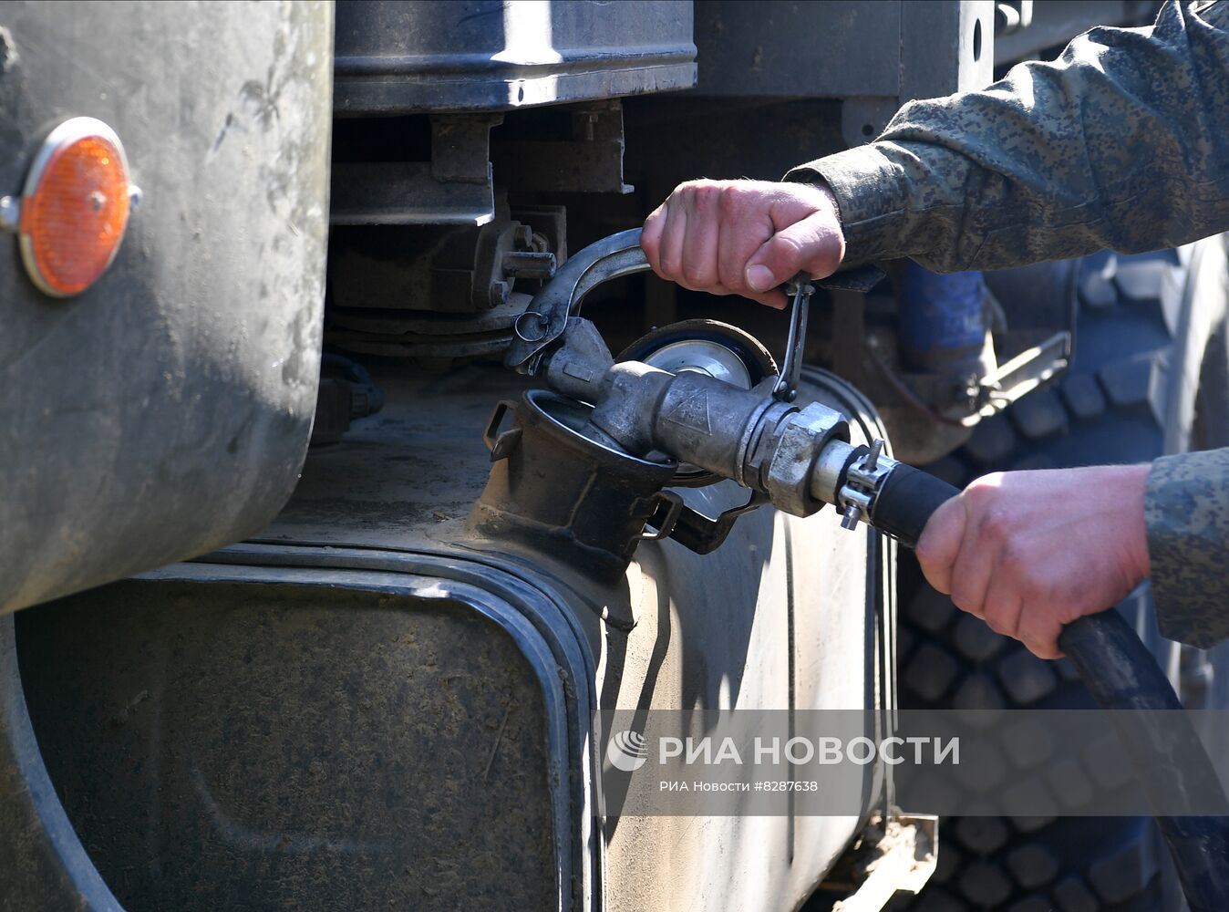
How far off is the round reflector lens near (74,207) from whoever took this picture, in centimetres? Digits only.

92.1

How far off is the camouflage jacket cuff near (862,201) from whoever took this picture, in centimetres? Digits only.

139.9

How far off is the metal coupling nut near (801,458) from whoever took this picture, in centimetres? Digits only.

123.1

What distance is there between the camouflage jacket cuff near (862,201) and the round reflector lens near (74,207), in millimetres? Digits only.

618

